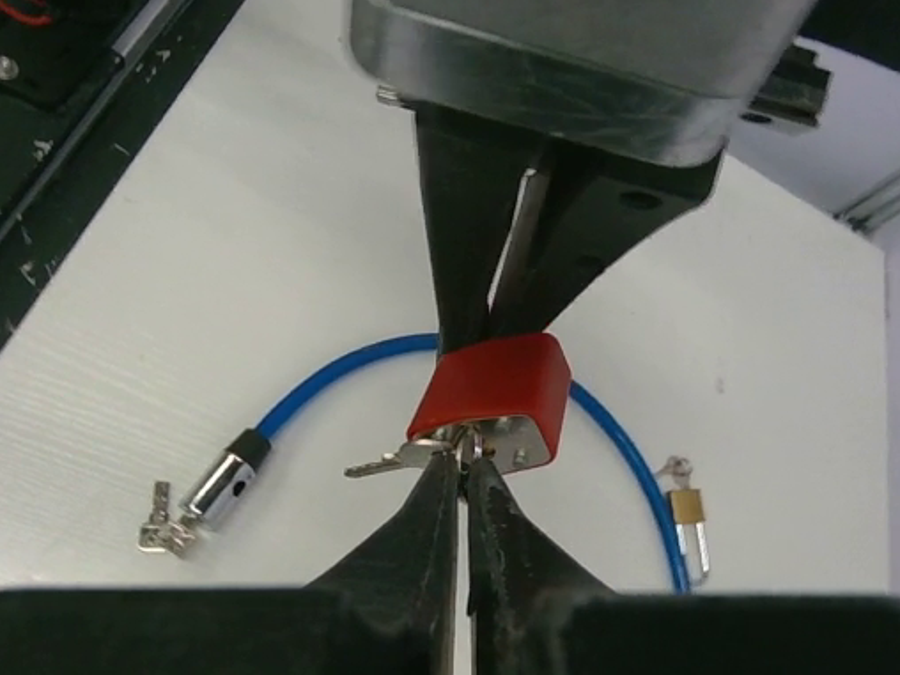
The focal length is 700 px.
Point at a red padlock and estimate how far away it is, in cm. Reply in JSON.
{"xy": [502, 387], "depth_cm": 15.7}
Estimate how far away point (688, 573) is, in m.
0.527
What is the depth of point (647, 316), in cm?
60.4
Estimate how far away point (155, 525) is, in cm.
39.2
